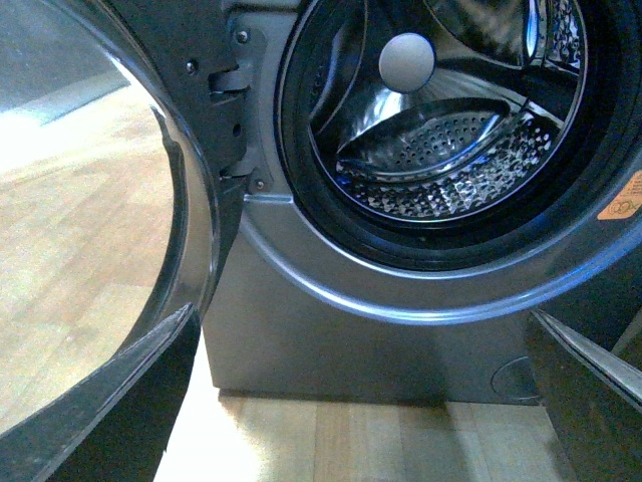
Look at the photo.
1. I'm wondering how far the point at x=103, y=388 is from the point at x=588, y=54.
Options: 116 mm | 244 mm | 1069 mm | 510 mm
510 mm
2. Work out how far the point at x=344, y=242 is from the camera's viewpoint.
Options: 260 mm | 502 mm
502 mm
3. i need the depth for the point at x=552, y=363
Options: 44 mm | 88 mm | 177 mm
88 mm
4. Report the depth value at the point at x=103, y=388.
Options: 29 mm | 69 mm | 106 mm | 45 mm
69 mm
